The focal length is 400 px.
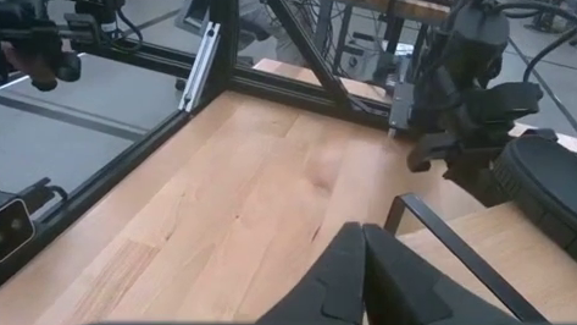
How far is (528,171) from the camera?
25.7 centimetres

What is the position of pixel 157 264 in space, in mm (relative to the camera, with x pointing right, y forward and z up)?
(-121, 379, -95)

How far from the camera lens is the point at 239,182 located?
50.0 centimetres

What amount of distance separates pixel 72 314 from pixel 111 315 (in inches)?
1.16

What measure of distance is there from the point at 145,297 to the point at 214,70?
0.433 meters

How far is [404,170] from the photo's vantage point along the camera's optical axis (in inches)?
22.25

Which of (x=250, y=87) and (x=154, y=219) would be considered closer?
(x=154, y=219)

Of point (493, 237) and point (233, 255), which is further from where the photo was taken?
point (233, 255)

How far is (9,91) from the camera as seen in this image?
94.58 inches

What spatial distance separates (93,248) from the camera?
0.387m

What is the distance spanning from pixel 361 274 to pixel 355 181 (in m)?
0.465

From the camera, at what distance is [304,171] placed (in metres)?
0.534

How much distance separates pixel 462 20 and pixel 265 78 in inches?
15.16

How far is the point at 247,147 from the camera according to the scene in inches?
22.46

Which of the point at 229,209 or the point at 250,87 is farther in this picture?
the point at 250,87

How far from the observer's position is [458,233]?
0.765 ft

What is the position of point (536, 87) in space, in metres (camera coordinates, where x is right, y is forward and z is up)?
(0.262, 0.397, 0.080)
